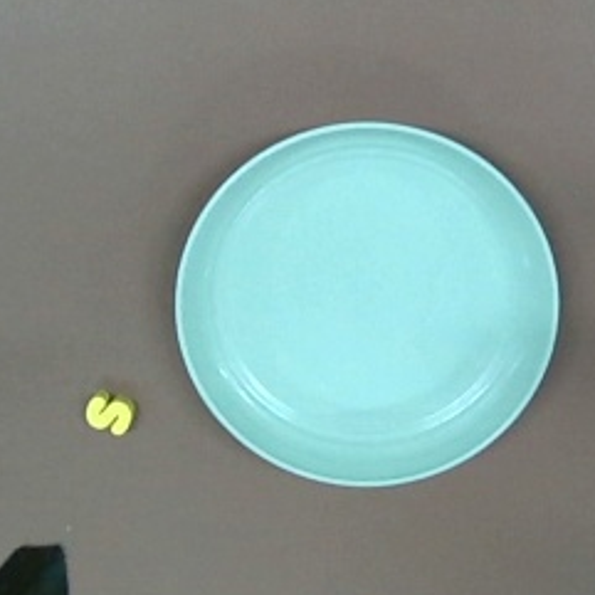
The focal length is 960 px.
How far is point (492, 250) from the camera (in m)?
0.51
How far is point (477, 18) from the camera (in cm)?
48.7
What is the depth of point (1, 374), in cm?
51.9
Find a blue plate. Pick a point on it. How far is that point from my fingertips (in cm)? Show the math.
Where the fingertips would meet: pixel (358, 573), depth ≈ 16.4 cm
Blue plate: pixel (369, 277), depth ≈ 51.3 cm
Ahead = object depth - fingertip depth = 51.3 - 16.4 = 34.9 cm
Right of the fingertips ≈ -1.7 cm
Down from the fingertips ≈ -3.2 cm
Straight-line distance = √(ahead² + right² + down²) = √(34.9² + (-1.7)² + (-3.2)²) = 35.1 cm
